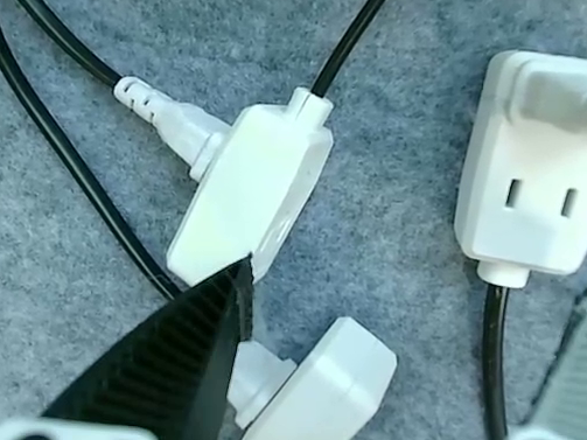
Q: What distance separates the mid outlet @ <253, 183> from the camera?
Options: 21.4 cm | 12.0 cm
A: 12.0 cm
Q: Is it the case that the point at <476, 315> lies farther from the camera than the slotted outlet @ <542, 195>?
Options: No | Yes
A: Yes
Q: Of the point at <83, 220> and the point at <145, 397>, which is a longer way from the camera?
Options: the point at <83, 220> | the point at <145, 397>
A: the point at <83, 220>
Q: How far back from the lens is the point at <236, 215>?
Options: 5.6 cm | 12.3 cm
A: 12.3 cm
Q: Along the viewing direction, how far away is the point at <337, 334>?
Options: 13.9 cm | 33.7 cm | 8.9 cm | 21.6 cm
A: 13.9 cm
